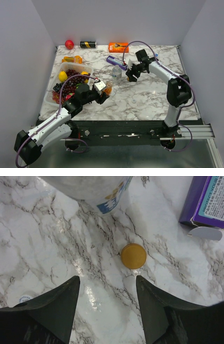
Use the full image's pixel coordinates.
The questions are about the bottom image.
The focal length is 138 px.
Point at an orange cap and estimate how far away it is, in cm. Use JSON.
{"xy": [133, 256], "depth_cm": 21.1}
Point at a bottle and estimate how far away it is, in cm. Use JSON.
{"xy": [91, 188], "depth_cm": 6.6}
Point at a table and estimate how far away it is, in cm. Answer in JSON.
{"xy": [45, 245], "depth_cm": 21.9}
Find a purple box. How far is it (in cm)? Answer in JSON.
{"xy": [206, 202], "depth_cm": 16.6}
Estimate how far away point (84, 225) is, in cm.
21.1
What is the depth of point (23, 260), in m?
0.224
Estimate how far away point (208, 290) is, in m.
0.235
